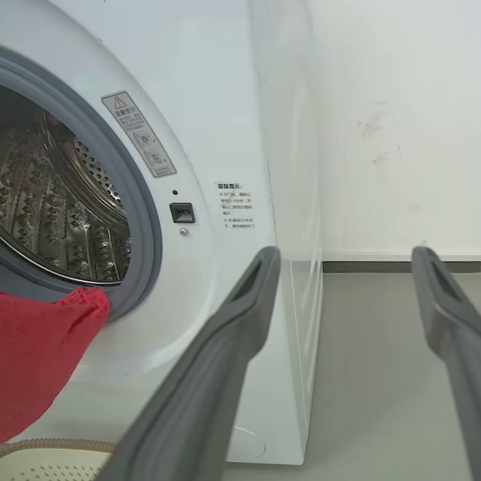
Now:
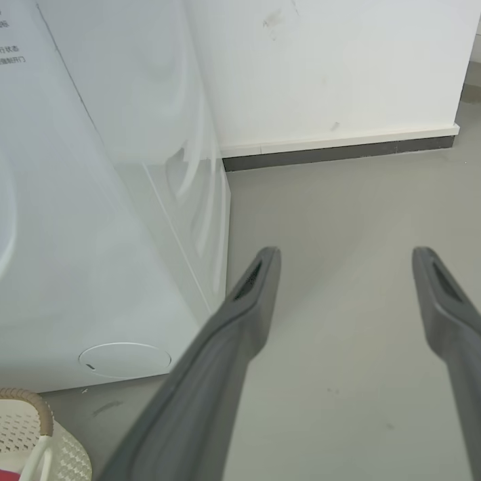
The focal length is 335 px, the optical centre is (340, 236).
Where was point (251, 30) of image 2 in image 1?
[364, 167]
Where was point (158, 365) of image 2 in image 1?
[253, 453]
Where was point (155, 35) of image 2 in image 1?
[305, 184]
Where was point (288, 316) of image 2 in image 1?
[368, 424]
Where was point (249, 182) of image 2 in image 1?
[341, 285]
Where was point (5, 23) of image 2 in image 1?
[250, 206]
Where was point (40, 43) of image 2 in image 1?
[266, 218]
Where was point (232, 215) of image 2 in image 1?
[324, 314]
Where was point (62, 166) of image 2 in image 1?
hidden
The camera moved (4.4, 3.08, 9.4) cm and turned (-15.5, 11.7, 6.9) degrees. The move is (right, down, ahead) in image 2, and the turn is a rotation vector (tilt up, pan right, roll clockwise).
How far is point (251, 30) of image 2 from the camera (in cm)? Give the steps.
Match in image 1: (364, 167)
Lens distortion: small
Without the rotation = (364, 167) rotated by (15.5, -11.7, -6.9) degrees = (279, 65)
Disparity in y = 65 - 30 = 35 px
Pixels from centre = 65 - 236 = -171 px
Depth = (focal length * move down - pixels from centre * move ahead) / disparity = (335 * 3.08 - (-171) * 9.4) / 35 = (1031.8 - (-1607.4)) / 35 = 2639.2 / 35 = 75.4 cm
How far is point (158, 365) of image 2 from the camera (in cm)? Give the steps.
Match in image 1: (253, 453)
Lens distortion: small
Without the rotation = (253, 453) rotated by (15.5, -11.7, -6.9) degrees = (212, 362)
Disparity in x = 212 - 158 = 54 px
Pixels from centre = 212 - 340 = -128 px
Depth = (focal length * move right - pixels from centre * move ahead) / disparity = (335 * 4.4 - (-128) * 9.4) / 54 = (1474 - (-1203.2)) / 54 = 2677.2 / 54 = 49.6 cm
